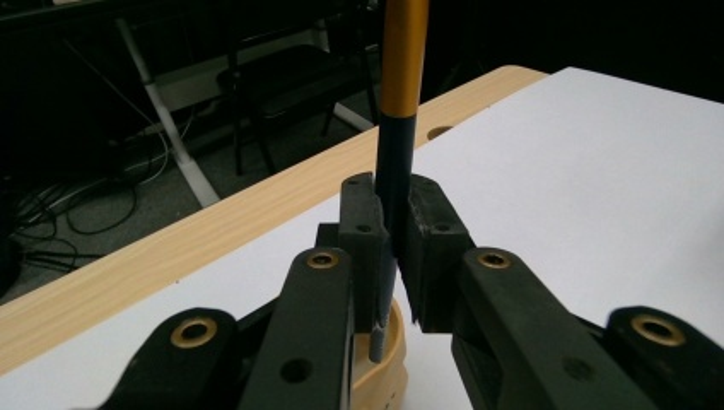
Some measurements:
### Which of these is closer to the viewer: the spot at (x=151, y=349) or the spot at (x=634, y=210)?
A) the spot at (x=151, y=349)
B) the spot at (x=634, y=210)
A

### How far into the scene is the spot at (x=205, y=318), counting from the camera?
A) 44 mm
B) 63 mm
B

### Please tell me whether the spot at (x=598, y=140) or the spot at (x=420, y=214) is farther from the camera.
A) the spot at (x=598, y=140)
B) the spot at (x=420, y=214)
A

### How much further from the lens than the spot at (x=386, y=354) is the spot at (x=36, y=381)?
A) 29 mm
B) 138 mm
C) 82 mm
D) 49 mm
C

